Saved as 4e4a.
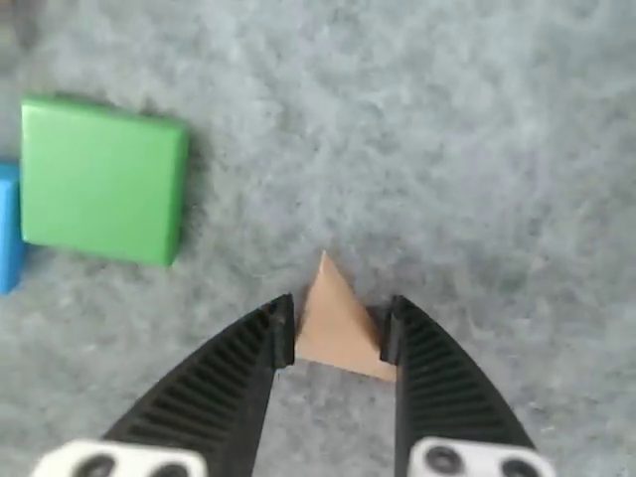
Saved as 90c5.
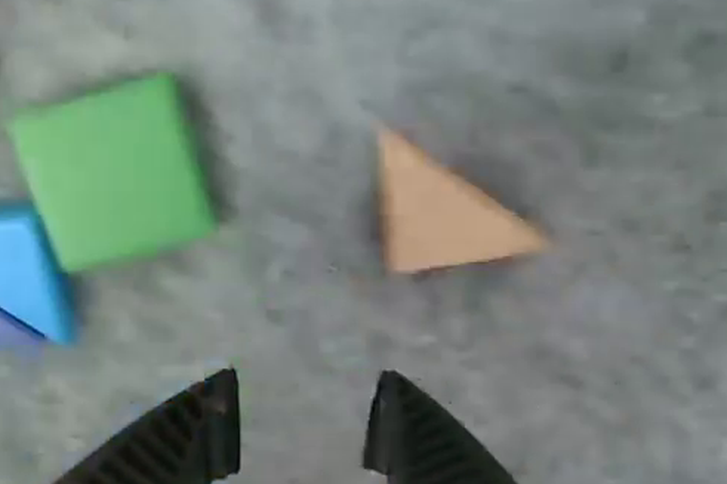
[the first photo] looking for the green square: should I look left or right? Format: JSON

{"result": "left"}

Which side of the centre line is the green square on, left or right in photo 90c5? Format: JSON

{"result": "left"}

